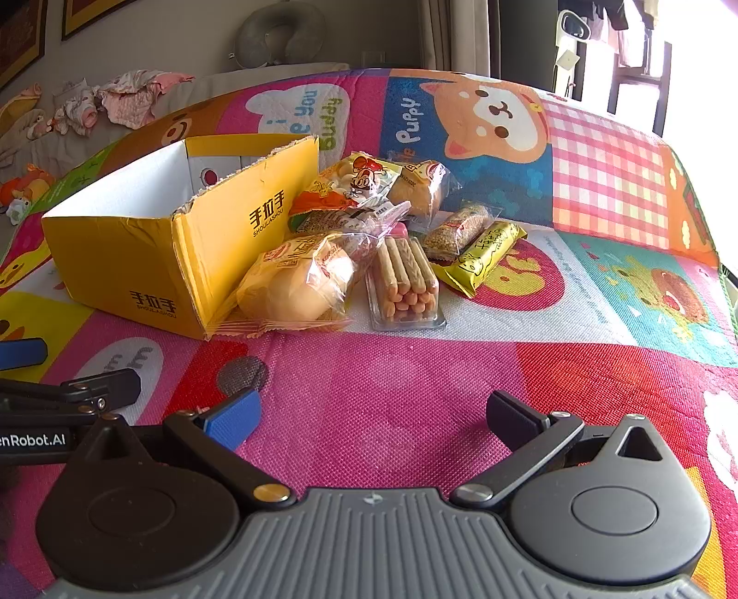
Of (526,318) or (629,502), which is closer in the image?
(629,502)

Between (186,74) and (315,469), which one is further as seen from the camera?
(186,74)

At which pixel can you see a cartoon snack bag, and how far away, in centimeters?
(350, 189), 23.7 centimeters

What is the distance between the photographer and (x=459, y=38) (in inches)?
22.38

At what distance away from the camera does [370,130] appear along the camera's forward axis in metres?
0.34

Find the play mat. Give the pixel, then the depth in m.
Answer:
(415, 377), 0.169 m

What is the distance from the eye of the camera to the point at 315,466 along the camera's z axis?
0.425 feet

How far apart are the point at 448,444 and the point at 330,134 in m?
0.33

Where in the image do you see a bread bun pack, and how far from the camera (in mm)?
[295,286], 170 mm

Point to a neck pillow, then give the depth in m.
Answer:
[281,32], 0.840 m

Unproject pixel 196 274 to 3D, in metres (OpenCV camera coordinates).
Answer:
(-0.091, -0.019, 0.159)

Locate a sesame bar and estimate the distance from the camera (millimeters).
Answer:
(456, 227), 254 millimeters

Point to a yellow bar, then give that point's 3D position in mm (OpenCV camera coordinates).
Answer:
(485, 256), at (77, -39, 228)

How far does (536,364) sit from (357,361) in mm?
99

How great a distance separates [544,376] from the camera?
6.59 inches

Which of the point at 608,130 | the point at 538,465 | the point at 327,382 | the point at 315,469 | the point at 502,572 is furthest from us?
the point at 608,130

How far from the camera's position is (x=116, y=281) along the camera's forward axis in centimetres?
16.7

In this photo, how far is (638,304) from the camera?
23.5 cm

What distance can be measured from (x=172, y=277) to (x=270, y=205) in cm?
9.8

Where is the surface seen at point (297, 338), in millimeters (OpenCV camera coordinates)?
(-43, 15, 188)

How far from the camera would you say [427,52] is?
0.64m

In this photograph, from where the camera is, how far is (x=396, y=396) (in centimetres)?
16.0

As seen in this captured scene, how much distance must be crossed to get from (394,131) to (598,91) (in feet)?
9.61
